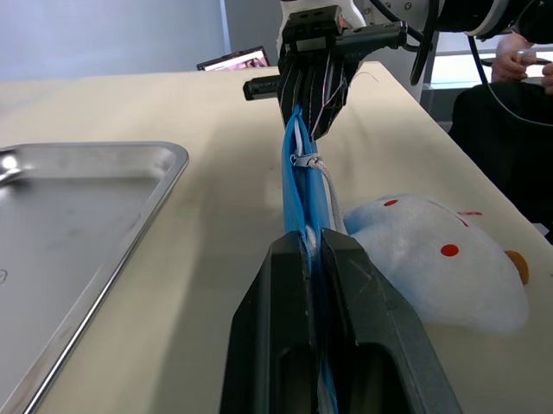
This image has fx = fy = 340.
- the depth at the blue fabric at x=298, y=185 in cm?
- 12 cm from the camera.
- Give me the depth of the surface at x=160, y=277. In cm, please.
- Close to 20 cm.
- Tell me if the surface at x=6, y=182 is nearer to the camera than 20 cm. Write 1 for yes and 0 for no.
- 0
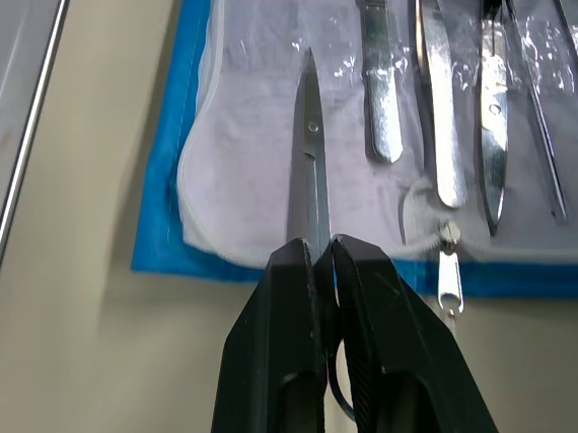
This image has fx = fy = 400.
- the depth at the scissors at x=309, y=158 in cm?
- 12 cm from the camera.
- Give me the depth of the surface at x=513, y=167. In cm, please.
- Close to 13 cm.
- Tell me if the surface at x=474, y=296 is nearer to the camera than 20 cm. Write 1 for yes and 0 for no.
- 1
